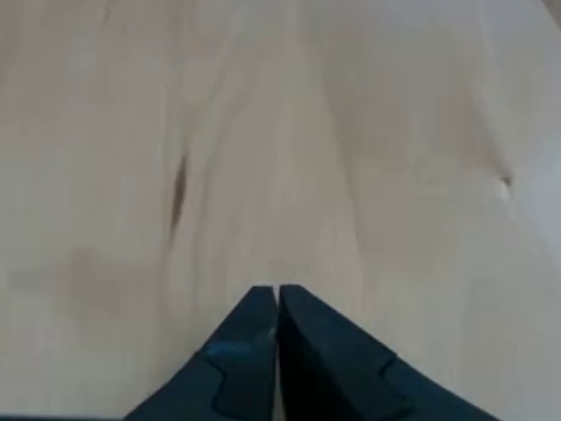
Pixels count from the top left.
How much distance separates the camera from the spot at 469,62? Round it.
18 cm
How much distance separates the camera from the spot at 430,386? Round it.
7 cm
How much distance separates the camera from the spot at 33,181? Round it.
12 cm
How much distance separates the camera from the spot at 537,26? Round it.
21 cm
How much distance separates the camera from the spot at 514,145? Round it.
16 cm
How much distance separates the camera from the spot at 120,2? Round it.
17 cm
